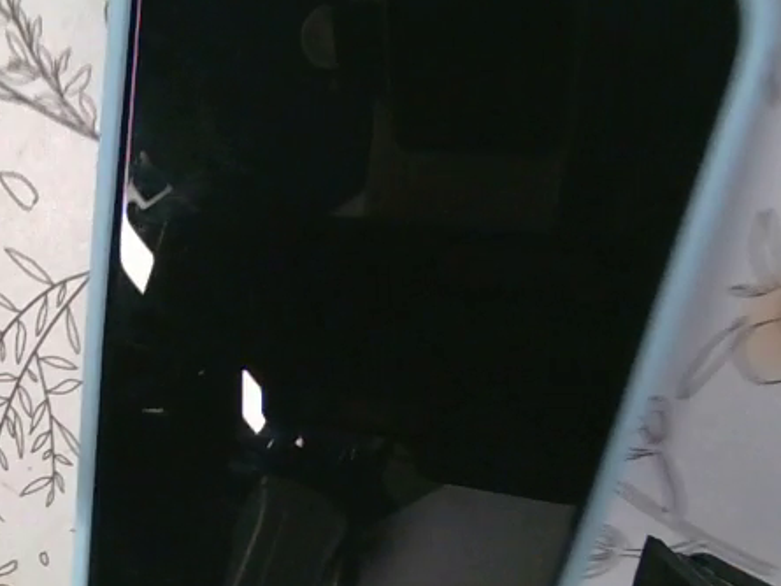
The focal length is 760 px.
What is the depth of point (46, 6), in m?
0.10
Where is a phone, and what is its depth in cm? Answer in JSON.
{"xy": [434, 93], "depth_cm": 9.7}
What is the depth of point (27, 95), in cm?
11.0
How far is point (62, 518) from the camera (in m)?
0.13
